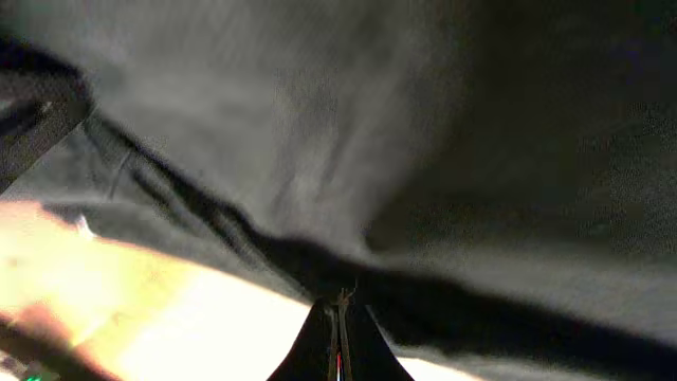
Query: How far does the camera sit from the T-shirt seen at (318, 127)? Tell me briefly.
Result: It's 8.8 centimeters away.
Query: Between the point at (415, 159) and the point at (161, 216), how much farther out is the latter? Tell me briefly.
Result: About 4.5 centimeters.
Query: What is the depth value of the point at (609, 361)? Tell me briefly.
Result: Around 9.1 centimeters.
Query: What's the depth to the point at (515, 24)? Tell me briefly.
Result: The depth is 5.8 centimeters.
